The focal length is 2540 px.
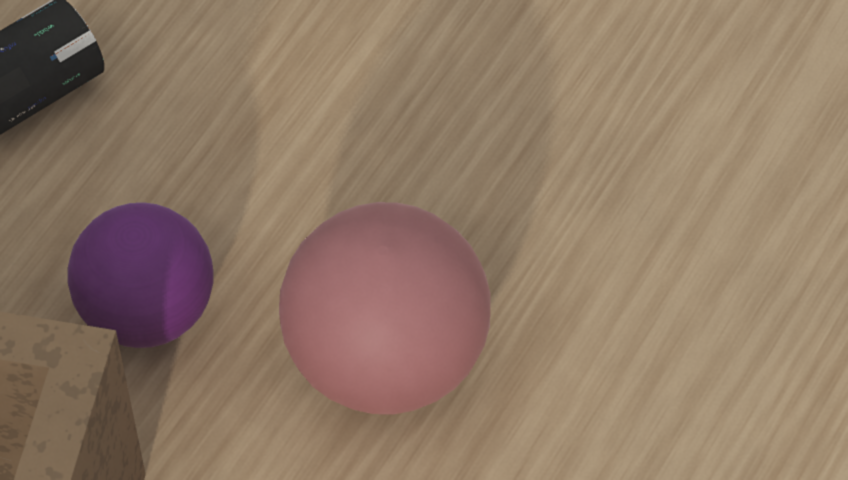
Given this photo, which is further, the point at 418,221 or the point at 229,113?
the point at 229,113

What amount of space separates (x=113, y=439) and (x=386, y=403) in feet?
0.242

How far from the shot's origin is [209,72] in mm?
759

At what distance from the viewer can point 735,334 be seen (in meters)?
0.708

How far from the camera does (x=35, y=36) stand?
2.407 ft

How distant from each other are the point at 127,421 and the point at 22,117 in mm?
125

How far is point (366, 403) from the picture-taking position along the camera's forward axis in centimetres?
66.6

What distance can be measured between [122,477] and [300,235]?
0.103 meters

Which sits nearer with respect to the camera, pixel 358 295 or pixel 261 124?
pixel 358 295

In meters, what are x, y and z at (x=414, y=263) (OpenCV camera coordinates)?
(-0.002, 0.006, 0.655)

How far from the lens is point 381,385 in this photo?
2.162ft

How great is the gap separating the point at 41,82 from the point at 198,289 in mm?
91

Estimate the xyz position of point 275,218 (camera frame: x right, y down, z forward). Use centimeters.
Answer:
(-4.3, -0.6, 73.0)

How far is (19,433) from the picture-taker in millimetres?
649

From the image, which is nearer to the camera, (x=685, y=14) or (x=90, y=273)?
(x=90, y=273)

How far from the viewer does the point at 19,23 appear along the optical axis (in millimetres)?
738

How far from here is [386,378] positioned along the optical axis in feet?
2.156

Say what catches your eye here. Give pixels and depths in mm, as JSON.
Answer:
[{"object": "ball", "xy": [140, 274], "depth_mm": 676}]
